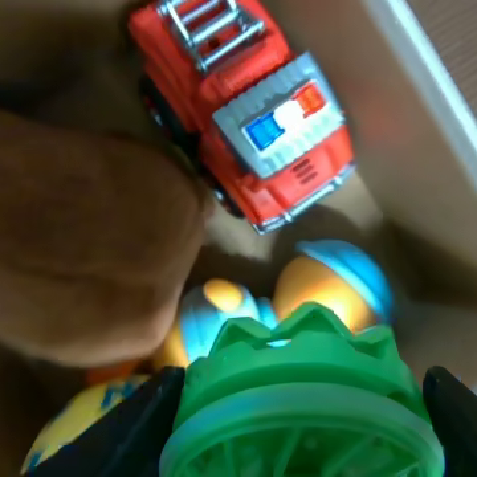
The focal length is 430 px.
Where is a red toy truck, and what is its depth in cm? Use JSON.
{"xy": [240, 97], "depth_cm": 14.3}
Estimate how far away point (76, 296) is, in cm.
12.4
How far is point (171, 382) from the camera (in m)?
0.09
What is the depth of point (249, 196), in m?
0.17
